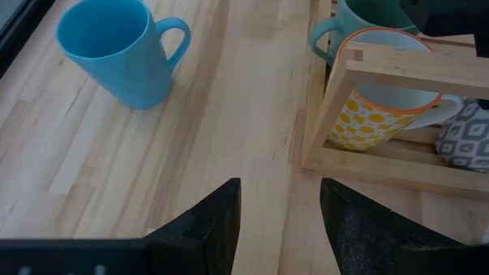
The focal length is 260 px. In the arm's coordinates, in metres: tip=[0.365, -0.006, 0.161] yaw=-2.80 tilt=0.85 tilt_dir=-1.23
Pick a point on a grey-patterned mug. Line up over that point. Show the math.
Grey-patterned mug: pixel (476, 143)
Going straight down, the gripper lands at: (273, 248)
Gap right in the picture ≈ 0.180 m
Gap up in the picture ≈ 0.077 m
Picture right, in the arm's axes = (cos(yaw), sin(yaw)) = (cos(-2.80), sin(-2.80)) = (-0.942, -0.335)
Picture up, in the arm's axes = (-sin(yaw), cos(yaw)) = (0.335, -0.942)
Move = gap right × picture right + gap up × picture up = 0.180 × (-0.942, -0.335) + 0.077 × (0.335, -0.942) = (-0.144, -0.133) m
Target = tip + move = (0.365, -0.006) + (-0.144, -0.133) = (0.221, -0.139) m
Length of the move = √((-0.144)² + (-0.133)²) = 0.196 m
Lined up before the move (within 0.02 m)? 0.196 ≥ 0.02, so no
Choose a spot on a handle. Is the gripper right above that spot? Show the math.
Handle: pixel (170, 23)
Going straight down, the gripper lands at: (273, 248)
Gap right in the picture ≈ -0.102 m
Gap up in the picture ≈ 0.201 m
Picture right, in the arm's axes = (cos(yaw), sin(yaw)) = (cos(-2.80), sin(-2.80)) = (-0.942, -0.335)
Picture up, in the arm's axes = (-sin(yaw), cos(yaw)) = (0.335, -0.942)
Move = gap right × picture right + gap up × picture up = -0.102 × (-0.942, -0.335) + 0.201 × (0.335, -0.942) = (0.163, -0.155) m
Target = tip + move = (0.365, -0.006) + (0.163, -0.155) = (0.528, -0.161) m
Length of the move = √(0.163² + (-0.155)²) = 0.225 m
Lined up (within 0.02 m)? 0.225 ≥ 0.02, so no
